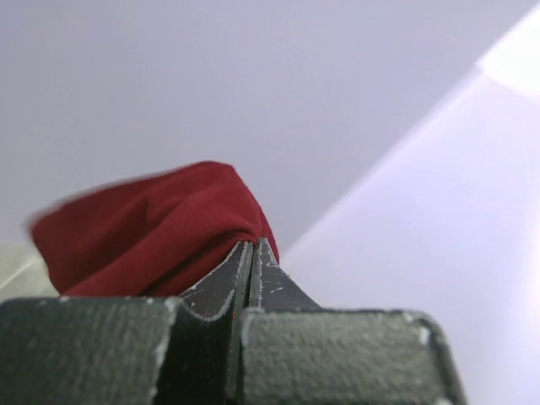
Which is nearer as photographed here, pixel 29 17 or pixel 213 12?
pixel 29 17

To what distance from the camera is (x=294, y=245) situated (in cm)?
112.2

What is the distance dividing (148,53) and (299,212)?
0.611 m

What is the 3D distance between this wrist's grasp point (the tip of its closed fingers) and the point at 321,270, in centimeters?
93.0

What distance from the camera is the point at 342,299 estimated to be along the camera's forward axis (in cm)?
97.6

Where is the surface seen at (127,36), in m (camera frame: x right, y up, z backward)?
(-0.201, 0.240, -0.467)

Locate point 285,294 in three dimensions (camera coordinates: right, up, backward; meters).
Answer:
(0.004, -0.023, -0.083)

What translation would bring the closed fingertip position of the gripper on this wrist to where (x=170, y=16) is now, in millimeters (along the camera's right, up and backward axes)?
(-136, 288, -321)

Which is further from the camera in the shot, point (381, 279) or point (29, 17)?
point (381, 279)

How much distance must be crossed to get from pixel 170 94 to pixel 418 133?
2.248ft

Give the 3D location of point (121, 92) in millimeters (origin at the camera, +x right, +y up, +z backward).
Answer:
(-235, 178, -521)

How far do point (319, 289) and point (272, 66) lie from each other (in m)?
0.697

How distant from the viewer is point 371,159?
3.035 ft

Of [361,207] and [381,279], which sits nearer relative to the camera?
[381,279]

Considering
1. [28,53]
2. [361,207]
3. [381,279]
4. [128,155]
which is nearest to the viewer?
[28,53]

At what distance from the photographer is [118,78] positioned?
1.655 feet

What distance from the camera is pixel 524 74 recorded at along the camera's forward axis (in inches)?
30.51

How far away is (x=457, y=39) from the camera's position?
2.360 feet

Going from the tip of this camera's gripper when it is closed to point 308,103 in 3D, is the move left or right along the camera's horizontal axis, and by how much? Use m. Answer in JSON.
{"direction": "right", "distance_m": 0.088}

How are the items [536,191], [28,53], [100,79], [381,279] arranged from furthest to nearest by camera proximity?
[381,279], [536,191], [100,79], [28,53]

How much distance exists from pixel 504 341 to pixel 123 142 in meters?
0.874

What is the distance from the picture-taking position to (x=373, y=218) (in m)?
0.963

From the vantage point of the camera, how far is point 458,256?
2.601 ft

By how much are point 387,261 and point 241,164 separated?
1.610 feet

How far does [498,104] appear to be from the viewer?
799 mm

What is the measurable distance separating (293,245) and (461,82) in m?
0.675

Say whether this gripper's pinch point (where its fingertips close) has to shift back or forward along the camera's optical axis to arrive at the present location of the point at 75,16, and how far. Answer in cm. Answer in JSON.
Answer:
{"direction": "forward", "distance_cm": 27.7}
